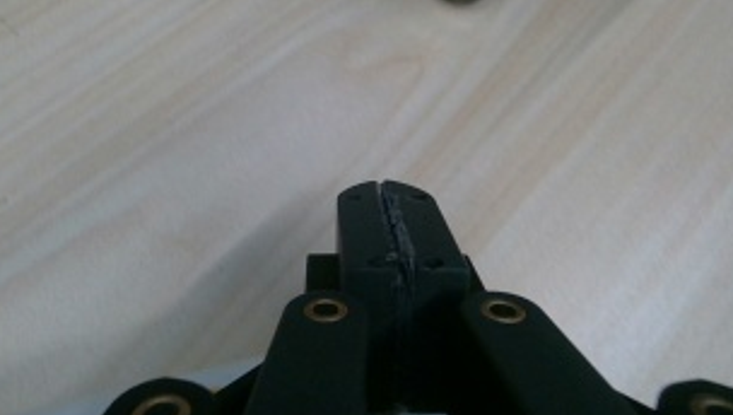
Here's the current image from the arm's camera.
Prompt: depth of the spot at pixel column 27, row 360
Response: 11.0 centimetres.

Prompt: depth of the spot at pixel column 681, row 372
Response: 13.6 centimetres.

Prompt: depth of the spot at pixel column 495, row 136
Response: 14.9 centimetres.

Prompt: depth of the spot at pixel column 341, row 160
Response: 13.9 centimetres.

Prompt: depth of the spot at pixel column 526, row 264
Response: 13.8 centimetres.

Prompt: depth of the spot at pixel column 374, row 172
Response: 13.9 centimetres.

